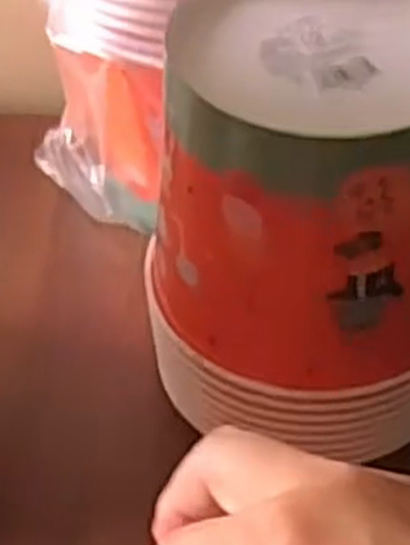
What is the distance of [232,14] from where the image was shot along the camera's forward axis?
16.84 inches

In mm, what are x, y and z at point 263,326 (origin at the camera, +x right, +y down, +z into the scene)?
(25, 23, 418)

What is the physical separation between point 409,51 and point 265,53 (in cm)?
5.9

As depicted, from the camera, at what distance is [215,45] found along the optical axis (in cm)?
40.9

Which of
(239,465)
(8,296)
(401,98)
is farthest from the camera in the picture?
(8,296)

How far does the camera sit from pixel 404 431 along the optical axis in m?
0.484

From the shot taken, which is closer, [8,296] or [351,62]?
[351,62]

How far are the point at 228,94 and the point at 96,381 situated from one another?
0.665ft

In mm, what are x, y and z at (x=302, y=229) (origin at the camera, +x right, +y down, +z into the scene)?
(38, -17, 383)

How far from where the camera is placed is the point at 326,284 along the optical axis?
39.6cm

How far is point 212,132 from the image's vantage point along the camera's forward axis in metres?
0.396

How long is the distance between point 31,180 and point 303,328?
0.292m

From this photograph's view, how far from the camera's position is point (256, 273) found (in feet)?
1.313

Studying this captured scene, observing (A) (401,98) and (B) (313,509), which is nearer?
(B) (313,509)

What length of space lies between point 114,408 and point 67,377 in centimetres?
3.4

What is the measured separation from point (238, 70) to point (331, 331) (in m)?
0.114

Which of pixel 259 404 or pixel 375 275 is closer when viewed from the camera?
pixel 375 275

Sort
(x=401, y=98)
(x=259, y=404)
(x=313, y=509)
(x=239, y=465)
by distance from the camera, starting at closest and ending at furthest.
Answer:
(x=313, y=509), (x=239, y=465), (x=401, y=98), (x=259, y=404)

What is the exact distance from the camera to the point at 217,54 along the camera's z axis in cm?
40.5

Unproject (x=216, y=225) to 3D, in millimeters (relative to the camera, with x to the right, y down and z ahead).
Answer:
(5, -19, 399)

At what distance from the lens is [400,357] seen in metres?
0.433

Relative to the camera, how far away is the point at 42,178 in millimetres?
644

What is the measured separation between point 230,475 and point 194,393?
236mm
